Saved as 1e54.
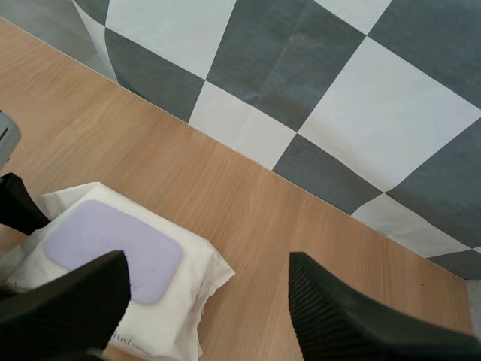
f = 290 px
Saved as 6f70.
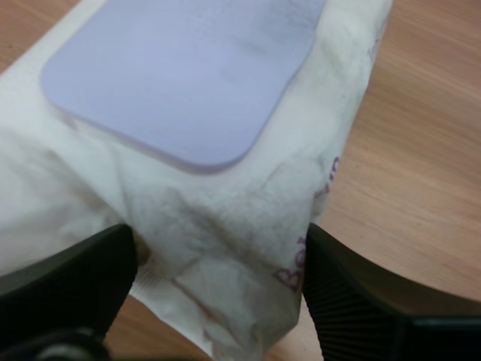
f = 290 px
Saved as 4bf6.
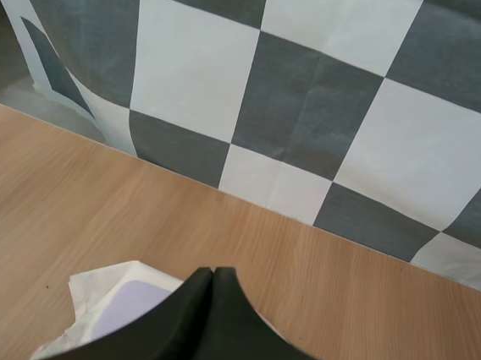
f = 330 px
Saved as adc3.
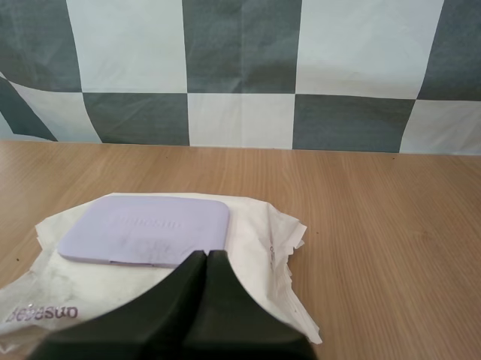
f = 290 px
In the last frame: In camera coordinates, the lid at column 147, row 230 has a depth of 0.20 meters.
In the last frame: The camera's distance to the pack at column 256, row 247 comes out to 0.19 meters.
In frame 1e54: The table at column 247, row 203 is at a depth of 0.43 meters.
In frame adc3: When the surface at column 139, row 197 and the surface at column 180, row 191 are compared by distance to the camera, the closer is the surface at column 139, row 197.
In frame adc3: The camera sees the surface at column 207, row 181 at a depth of 0.37 meters.
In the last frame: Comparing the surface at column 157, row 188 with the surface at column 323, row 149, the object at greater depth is the surface at column 323, row 149.
